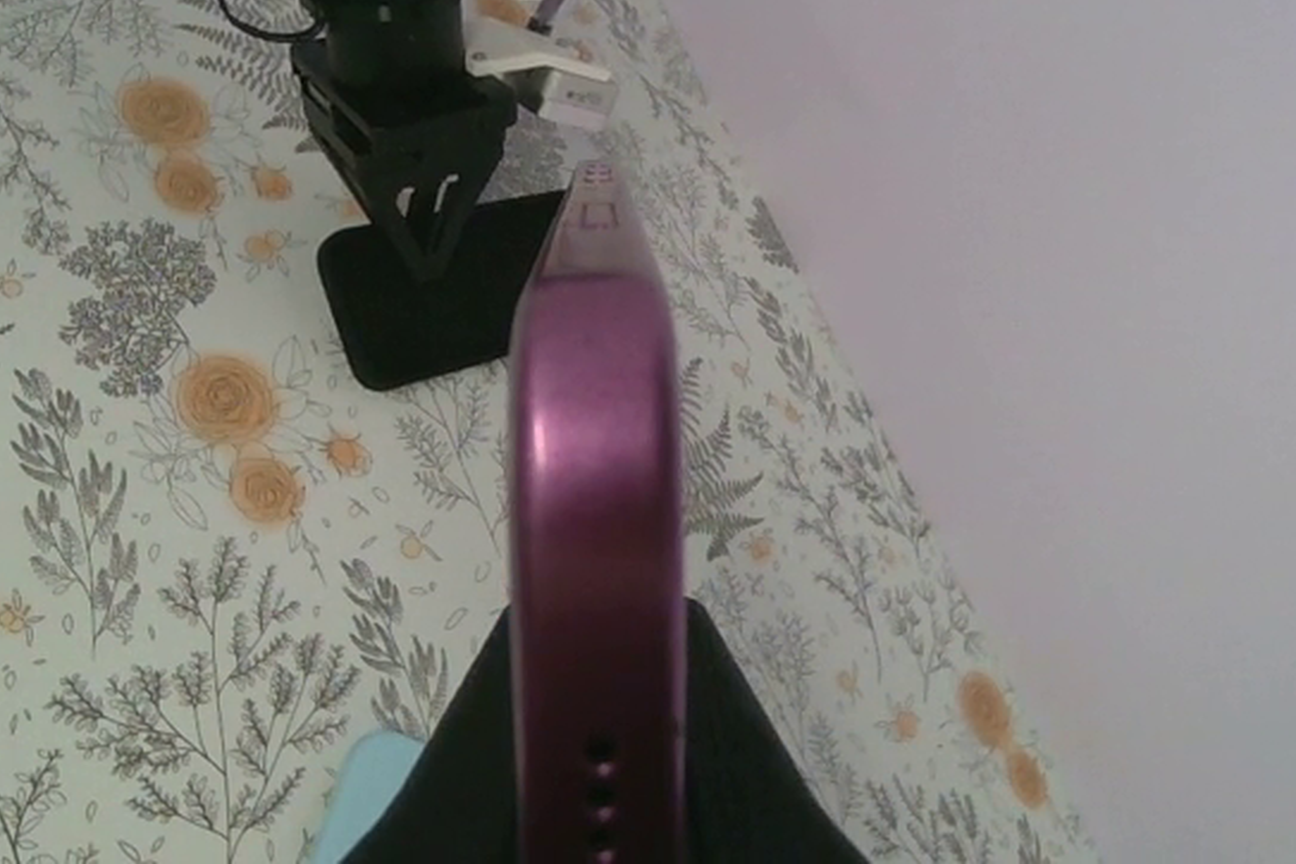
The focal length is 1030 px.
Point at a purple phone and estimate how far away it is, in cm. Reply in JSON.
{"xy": [595, 423], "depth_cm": 6.3}
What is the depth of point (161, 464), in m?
0.39
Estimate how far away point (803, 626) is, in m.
0.52
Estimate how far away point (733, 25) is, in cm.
70.1
